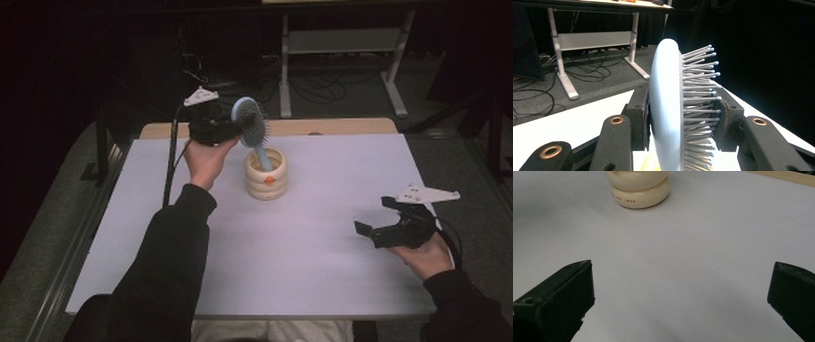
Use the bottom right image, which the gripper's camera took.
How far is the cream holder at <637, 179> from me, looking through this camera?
25.4 cm.
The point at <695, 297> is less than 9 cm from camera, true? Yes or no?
No.
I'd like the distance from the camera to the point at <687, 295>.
18.8 cm.
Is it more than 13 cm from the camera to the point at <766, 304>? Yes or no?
Yes.
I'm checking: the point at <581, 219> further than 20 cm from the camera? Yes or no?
Yes.
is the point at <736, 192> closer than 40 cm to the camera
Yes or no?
Yes.
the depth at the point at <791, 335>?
15.4 cm.
